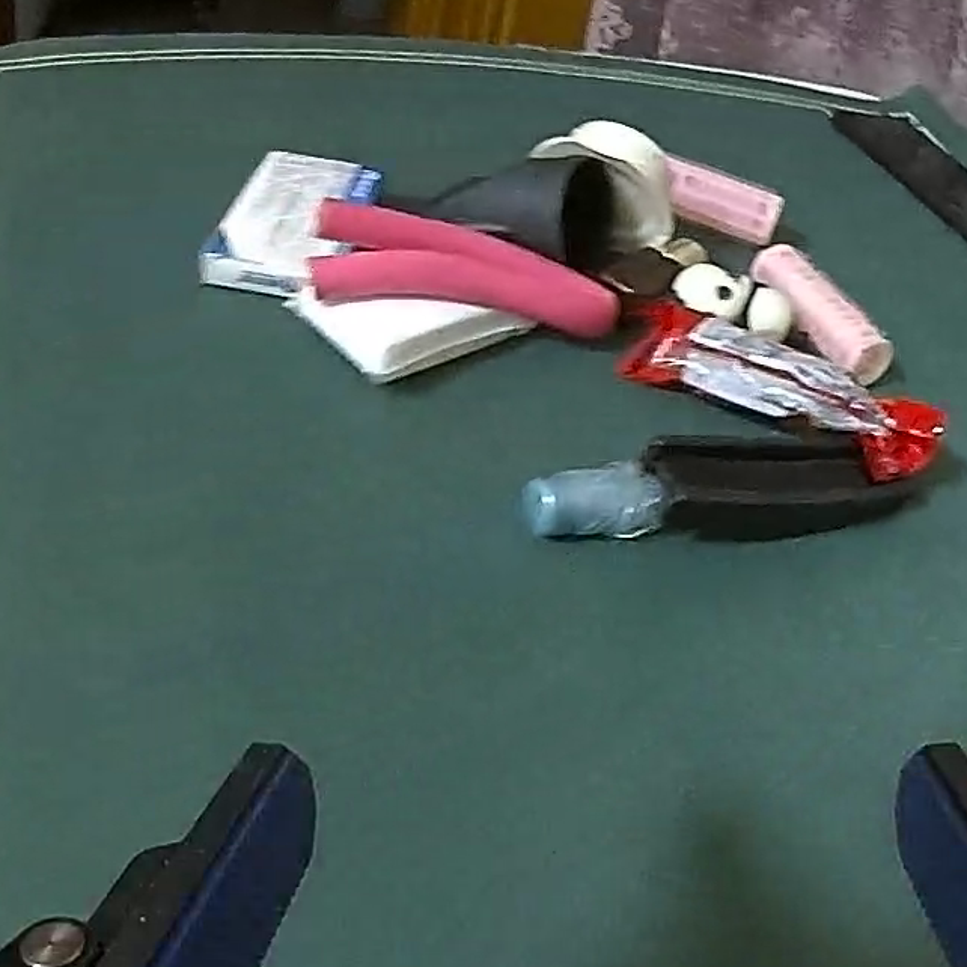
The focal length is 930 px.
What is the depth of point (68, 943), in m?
0.067
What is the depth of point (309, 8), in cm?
256.3
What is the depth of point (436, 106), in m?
0.474
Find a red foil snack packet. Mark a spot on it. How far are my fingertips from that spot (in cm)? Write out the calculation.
Where the fingertips would meet: pixel (596, 734), depth ≈ 13.1 cm
Red foil snack packet: pixel (719, 362), depth ≈ 31.4 cm
Ahead = object depth - fingertip depth = 31.4 - 13.1 = 18.3 cm
Right of the fingertips ≈ 4.2 cm
Down from the fingertips ≈ -8.0 cm
Straight-line distance = √(ahead² + right² + down²) = √(18.3² + 4.2² + (-8.0)²) = 20.4 cm
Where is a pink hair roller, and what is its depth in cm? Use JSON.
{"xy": [844, 335], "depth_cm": 35.1}
